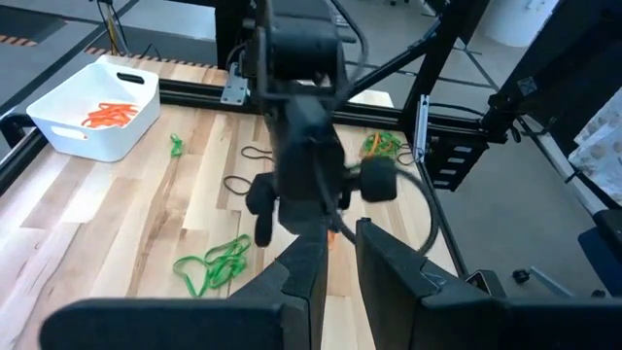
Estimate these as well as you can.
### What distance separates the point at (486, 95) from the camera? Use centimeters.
300.7 centimeters

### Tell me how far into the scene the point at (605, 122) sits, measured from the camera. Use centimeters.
202.0 centimeters

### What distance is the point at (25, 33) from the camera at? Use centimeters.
241.4 centimeters

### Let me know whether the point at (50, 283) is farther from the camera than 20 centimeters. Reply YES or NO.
YES

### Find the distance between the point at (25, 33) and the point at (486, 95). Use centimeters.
394.6 centimeters

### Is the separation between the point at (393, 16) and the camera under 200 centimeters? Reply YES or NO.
NO

